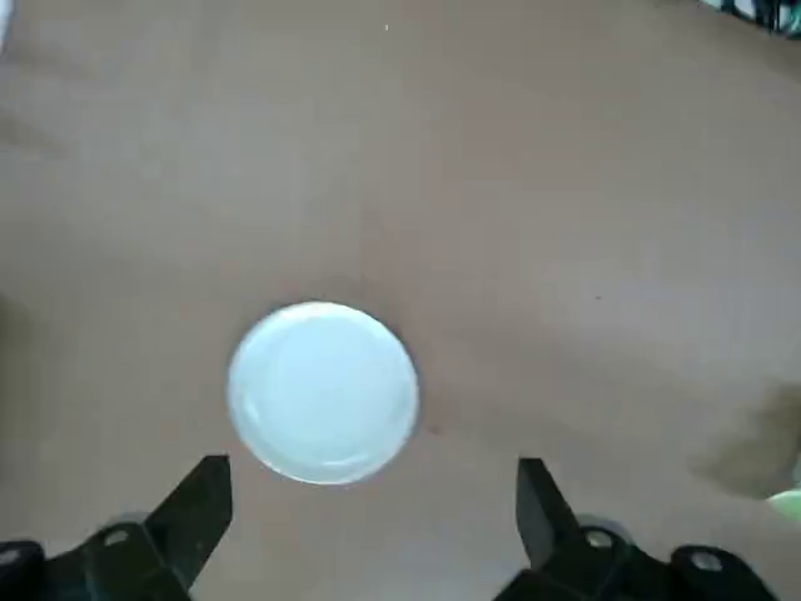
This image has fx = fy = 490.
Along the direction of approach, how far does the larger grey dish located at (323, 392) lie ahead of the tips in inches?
13 inches
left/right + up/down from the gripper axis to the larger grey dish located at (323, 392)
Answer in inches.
Left by 3 inches, then down by 3 inches
